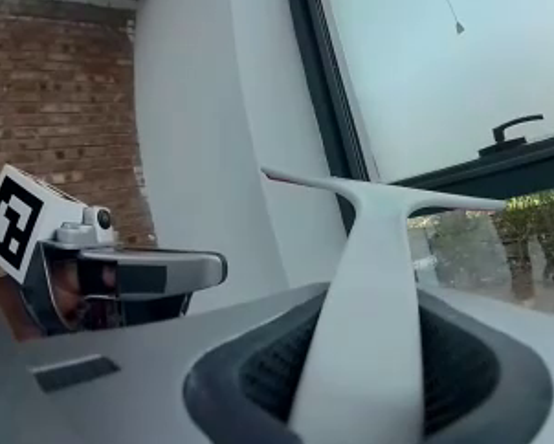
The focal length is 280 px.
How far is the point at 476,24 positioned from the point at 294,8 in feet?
1.939

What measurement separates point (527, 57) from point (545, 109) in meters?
0.135

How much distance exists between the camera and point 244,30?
651 millimetres

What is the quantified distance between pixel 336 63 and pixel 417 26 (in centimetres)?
27.4

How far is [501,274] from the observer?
58.7 centimetres

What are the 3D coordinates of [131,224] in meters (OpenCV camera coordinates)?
(-0.736, 0.038, 1.458)

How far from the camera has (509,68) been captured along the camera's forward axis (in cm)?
41.4

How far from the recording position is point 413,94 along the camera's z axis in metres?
0.633

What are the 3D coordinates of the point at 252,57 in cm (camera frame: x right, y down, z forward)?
(-8.9, -41.8, 66.4)

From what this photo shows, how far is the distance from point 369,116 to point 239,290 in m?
0.653

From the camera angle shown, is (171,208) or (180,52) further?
(171,208)

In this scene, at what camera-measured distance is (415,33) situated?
0.567 meters

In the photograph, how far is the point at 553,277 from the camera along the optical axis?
1.580 ft

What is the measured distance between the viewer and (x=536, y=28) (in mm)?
326

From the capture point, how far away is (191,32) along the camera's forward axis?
82.1cm

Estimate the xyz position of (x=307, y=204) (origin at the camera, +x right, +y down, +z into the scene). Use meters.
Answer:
(0.077, -0.044, 0.740)

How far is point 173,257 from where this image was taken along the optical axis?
0.223m

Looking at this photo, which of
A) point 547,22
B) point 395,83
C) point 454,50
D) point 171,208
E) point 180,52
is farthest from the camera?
point 171,208

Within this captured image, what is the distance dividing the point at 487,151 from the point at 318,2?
2.339 ft

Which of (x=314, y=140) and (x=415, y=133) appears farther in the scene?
(x=314, y=140)

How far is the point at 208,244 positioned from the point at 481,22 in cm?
103.7

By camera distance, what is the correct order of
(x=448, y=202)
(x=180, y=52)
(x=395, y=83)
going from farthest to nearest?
(x=180, y=52), (x=395, y=83), (x=448, y=202)

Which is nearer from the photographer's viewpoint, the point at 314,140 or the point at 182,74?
the point at 314,140
